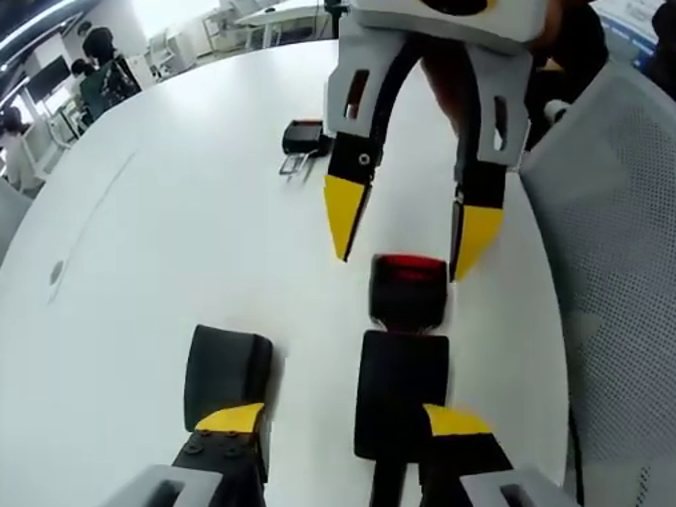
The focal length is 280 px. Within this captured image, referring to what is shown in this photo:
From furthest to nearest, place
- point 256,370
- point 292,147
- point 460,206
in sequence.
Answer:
point 292,147 → point 256,370 → point 460,206

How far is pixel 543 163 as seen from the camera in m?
0.23

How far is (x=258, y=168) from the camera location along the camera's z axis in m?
0.28

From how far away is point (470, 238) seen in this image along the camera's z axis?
136 millimetres

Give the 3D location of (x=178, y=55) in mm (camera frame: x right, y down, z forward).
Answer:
(-2209, -2797, 2738)

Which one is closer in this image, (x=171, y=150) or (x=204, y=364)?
(x=204, y=364)

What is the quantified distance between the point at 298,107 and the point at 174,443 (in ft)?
1.31

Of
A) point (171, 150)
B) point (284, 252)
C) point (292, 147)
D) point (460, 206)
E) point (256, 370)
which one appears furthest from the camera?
point (171, 150)

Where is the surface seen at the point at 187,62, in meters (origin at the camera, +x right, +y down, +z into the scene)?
(-2.122, -2.753, 2.905)

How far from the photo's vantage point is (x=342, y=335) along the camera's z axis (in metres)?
0.18

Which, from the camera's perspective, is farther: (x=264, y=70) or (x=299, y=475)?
(x=264, y=70)

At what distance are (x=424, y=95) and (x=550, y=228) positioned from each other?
249 millimetres

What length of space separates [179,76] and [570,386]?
975mm

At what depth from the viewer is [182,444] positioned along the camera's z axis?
14.6 cm

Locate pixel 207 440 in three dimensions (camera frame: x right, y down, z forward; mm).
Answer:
(-43, 60, 69)

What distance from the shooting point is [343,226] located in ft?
0.49

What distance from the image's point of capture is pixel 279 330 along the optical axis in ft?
0.62

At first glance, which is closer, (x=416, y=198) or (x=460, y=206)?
(x=460, y=206)

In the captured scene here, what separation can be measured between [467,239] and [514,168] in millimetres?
46

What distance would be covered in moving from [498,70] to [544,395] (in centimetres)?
20.4

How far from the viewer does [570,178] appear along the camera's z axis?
0.19 meters

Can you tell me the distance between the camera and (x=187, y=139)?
0.35 metres

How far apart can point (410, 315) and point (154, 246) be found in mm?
250
